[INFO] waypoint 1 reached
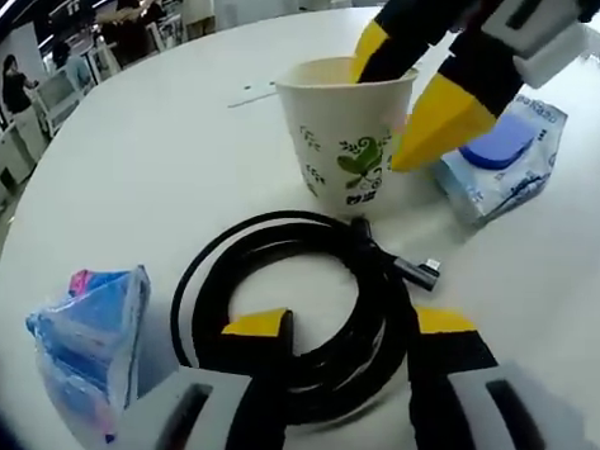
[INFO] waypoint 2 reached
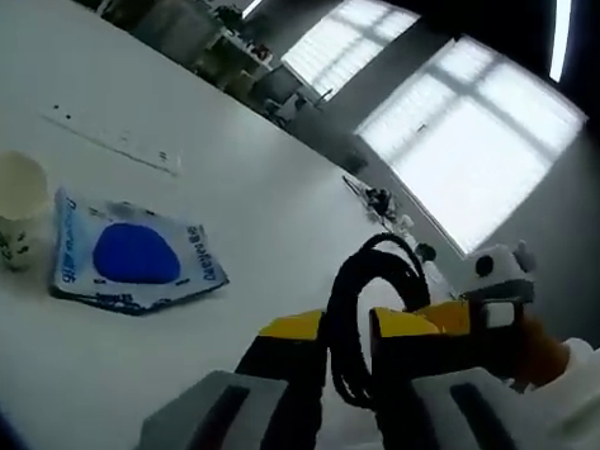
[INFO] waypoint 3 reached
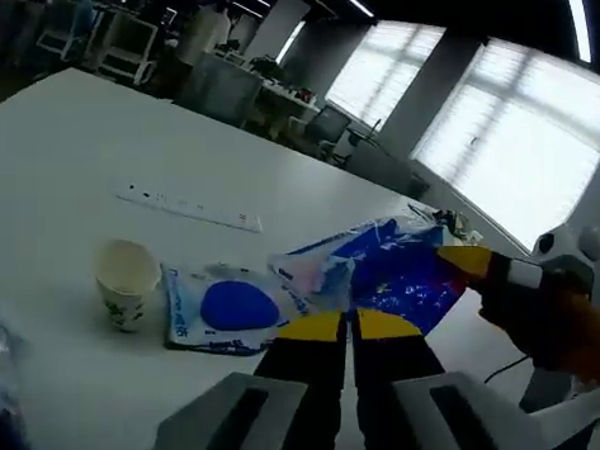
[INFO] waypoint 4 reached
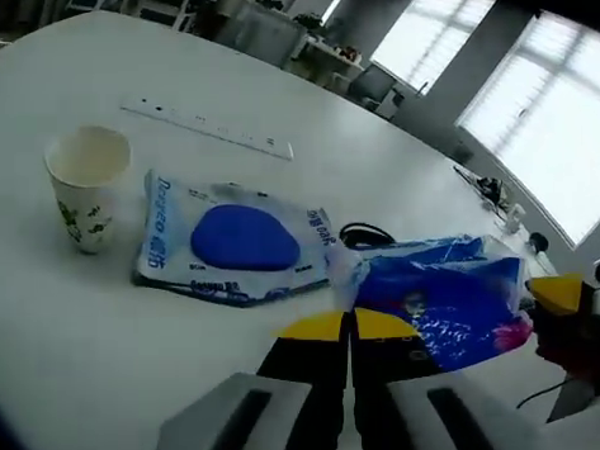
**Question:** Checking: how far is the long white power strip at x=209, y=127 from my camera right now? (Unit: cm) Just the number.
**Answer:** 37.6

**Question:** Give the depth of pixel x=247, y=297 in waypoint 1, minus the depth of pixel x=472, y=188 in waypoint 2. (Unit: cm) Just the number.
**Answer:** -176.5

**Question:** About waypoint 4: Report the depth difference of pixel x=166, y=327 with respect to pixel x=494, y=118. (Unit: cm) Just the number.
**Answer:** -170.4

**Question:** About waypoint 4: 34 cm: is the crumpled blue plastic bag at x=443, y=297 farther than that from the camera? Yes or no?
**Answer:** no

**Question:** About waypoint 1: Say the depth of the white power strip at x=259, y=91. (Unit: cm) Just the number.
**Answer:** 29.3

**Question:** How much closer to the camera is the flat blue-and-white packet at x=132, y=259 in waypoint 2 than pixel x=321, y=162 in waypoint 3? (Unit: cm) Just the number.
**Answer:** 91.9

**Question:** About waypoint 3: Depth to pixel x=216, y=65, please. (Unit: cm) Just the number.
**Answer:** 134.9

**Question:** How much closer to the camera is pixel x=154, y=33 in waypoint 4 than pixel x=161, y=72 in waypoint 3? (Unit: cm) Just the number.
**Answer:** 159.4

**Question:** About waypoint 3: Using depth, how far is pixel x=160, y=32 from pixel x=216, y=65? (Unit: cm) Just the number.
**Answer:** 109.9

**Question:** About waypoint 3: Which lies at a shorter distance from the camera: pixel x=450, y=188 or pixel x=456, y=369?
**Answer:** pixel x=456, y=369

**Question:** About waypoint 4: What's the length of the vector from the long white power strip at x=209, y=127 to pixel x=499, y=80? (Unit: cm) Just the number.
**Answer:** 280.2

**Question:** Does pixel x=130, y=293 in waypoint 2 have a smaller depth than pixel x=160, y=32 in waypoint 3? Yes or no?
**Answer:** yes

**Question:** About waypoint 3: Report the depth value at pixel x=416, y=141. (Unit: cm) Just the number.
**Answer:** 258.2

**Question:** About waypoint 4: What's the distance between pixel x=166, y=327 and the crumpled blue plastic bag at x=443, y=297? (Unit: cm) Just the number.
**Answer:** 19.4

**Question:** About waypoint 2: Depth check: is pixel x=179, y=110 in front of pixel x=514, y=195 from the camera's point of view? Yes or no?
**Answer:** yes

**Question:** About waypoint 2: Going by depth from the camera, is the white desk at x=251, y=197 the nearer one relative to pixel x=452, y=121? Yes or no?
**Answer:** yes

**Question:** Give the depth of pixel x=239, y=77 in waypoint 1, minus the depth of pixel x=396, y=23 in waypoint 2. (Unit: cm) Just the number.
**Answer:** -230.6

